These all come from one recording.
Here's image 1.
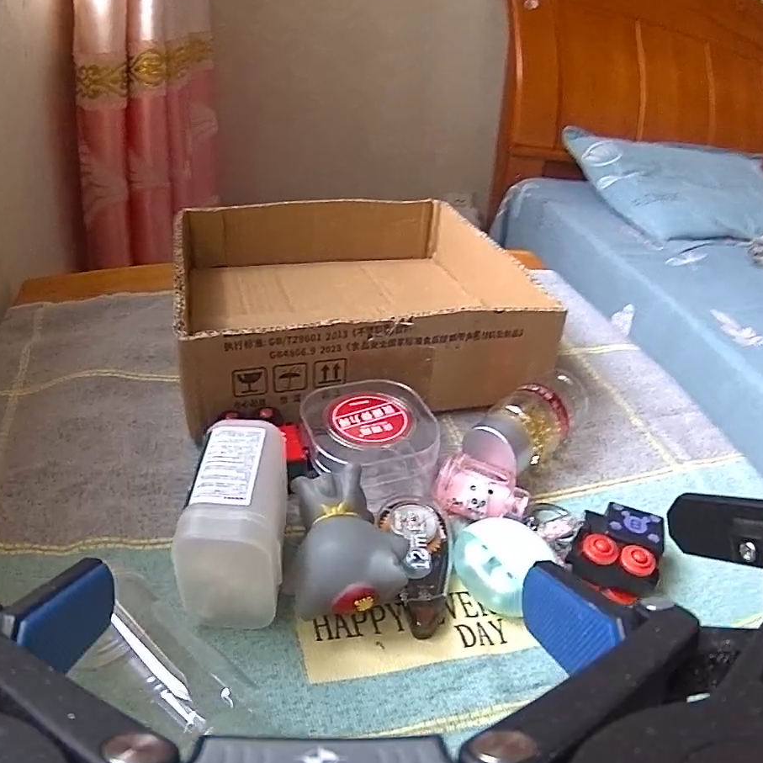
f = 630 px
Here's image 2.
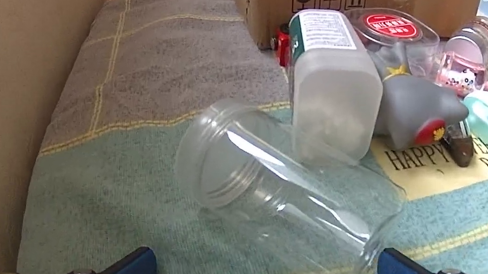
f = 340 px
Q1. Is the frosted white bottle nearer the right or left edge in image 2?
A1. Right

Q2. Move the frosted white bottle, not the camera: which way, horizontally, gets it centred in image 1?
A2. Right

